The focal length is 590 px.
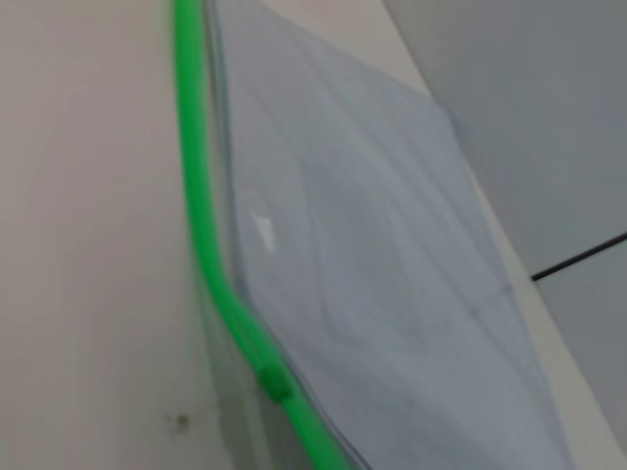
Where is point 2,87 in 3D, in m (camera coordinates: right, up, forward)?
(-0.106, 0.050, 0.200)

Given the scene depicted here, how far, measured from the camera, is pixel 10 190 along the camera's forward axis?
18.5 centimetres

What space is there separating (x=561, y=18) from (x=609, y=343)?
212 mm

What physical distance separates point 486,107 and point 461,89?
0.024 metres

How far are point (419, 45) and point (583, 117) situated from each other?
0.136 metres

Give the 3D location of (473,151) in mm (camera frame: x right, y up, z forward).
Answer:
(111, 62, 432)

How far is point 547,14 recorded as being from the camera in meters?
0.386

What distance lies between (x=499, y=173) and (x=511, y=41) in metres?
0.089

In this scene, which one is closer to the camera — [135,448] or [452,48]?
[135,448]

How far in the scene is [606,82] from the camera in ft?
1.199

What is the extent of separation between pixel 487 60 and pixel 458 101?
0.113 feet

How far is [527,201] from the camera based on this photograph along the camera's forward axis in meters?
0.409

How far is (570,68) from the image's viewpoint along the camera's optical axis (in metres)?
0.379

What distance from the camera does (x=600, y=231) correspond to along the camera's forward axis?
38.1 centimetres

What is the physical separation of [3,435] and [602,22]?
0.375 m

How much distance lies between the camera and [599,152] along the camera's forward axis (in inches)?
14.70

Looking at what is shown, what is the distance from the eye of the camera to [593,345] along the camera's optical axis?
1.309 feet

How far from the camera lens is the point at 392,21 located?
18.32 inches

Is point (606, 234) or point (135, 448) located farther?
point (606, 234)

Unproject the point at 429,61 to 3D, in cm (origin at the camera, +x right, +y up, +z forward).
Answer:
(8.2, 13.2, 44.7)
